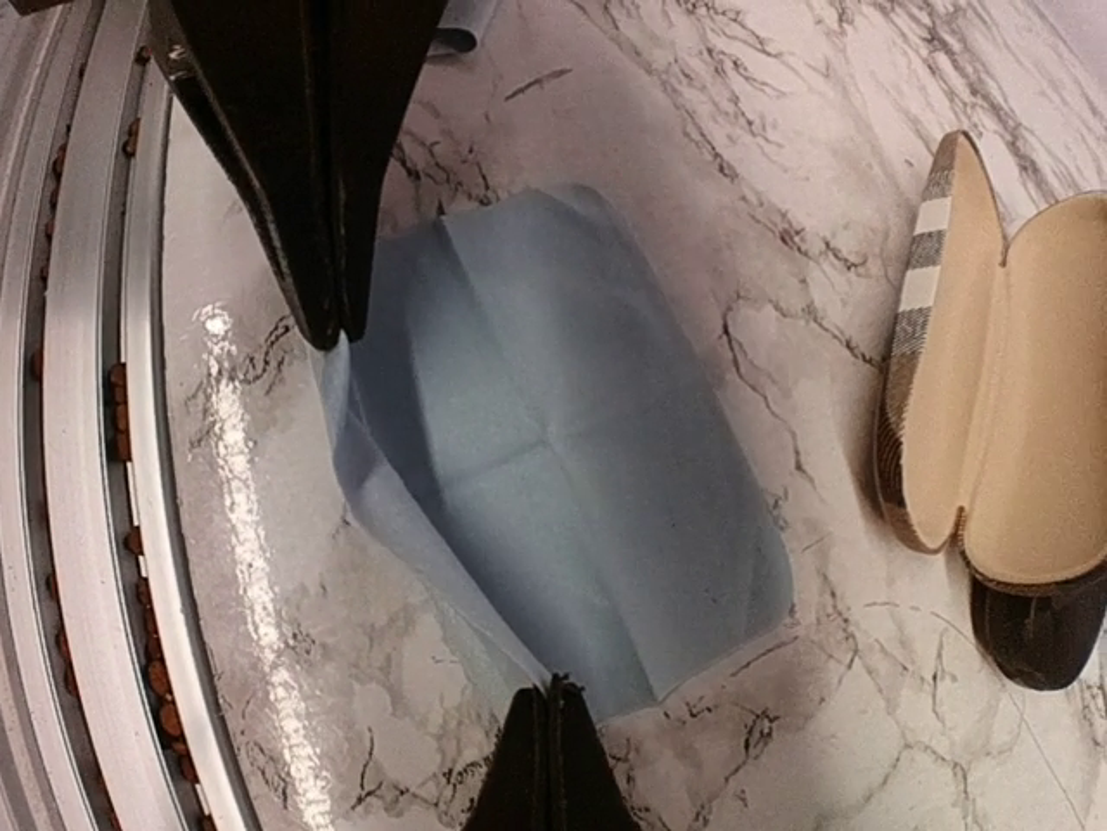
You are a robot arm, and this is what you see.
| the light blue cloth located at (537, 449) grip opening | 94mm. |
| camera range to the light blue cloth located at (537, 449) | 145mm. |
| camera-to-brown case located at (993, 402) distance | 162mm. |
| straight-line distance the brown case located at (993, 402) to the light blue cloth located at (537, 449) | 156mm. |
